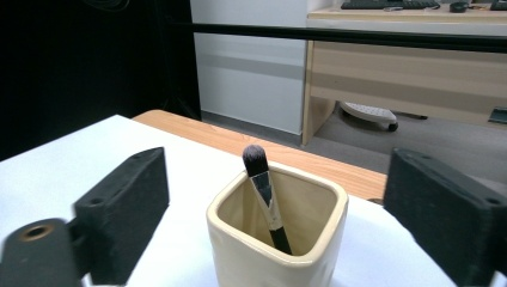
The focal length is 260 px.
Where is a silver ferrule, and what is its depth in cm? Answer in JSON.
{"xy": [261, 181], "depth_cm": 20.4}
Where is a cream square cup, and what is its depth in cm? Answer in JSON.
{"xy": [252, 264], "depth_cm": 15.4}
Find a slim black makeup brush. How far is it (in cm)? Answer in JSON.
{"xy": [254, 154], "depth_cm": 20.3}
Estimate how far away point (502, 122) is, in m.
1.02
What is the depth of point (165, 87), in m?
1.54
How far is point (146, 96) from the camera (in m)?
1.57
